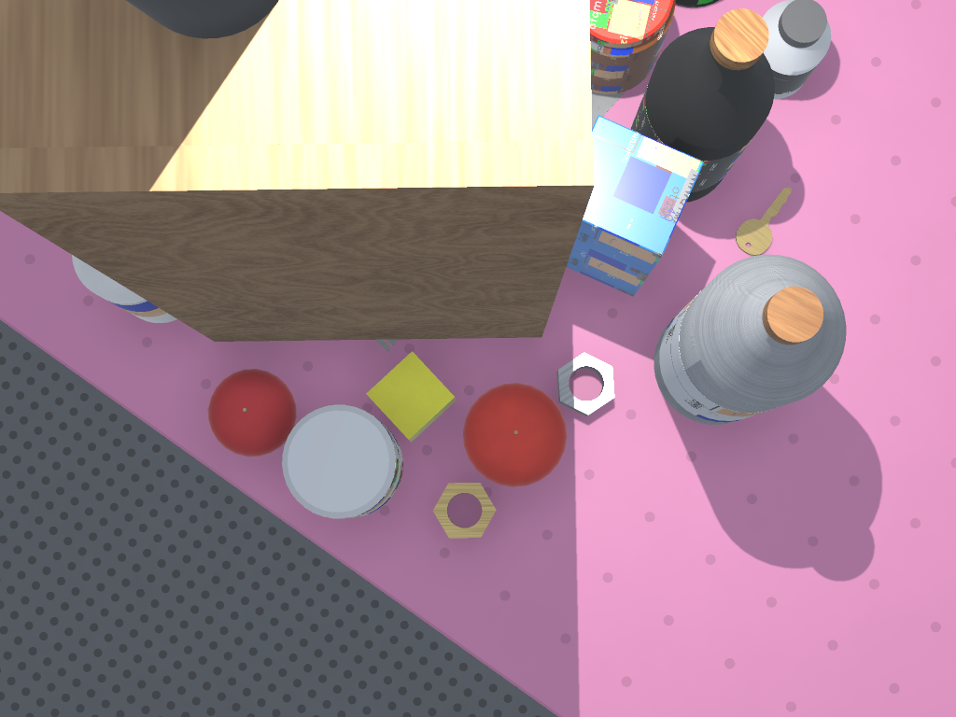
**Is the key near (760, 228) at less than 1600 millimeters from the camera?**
Yes.

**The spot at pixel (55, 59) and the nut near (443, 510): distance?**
About 595 millimeters.

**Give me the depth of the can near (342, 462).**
About 1088 millimeters.

